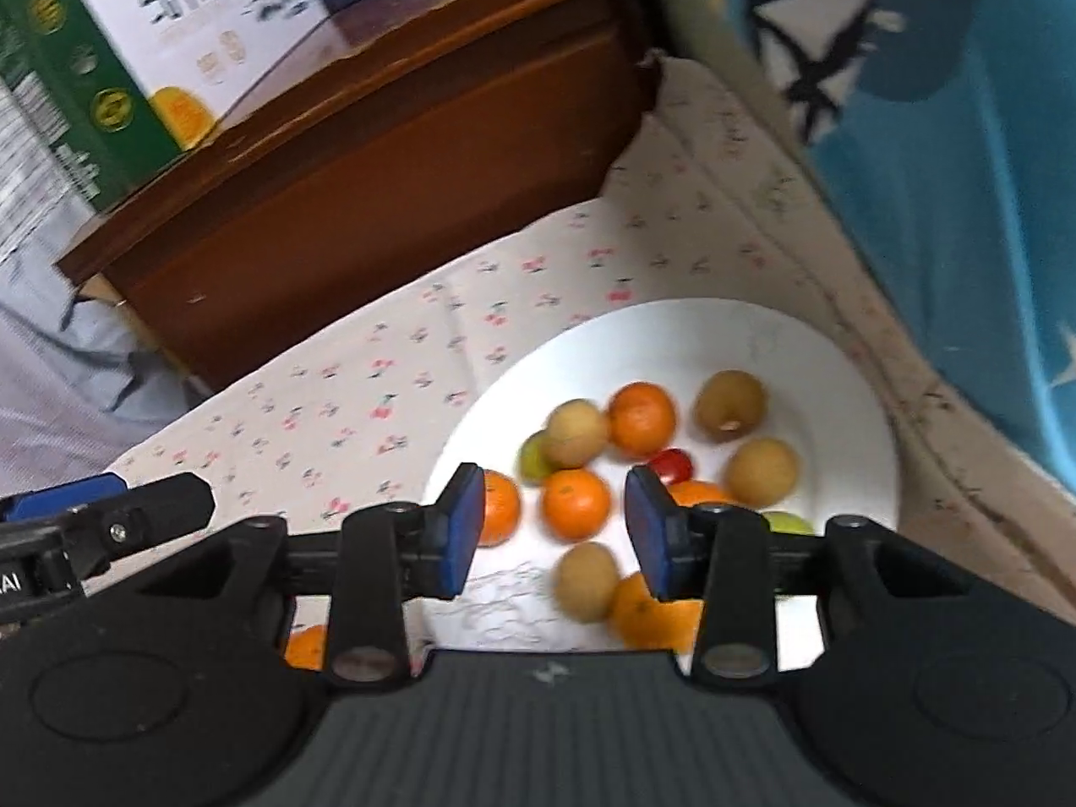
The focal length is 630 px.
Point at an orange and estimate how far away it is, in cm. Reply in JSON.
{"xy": [574, 500], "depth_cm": 23.7}
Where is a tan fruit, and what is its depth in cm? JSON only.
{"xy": [734, 401], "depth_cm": 23.8}
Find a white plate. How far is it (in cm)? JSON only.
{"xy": [673, 344], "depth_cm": 29.3}
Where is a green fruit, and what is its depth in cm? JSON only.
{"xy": [537, 470], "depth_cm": 26.1}
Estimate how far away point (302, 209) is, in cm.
40.1
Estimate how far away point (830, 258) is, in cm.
21.9
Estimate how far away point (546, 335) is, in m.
0.35
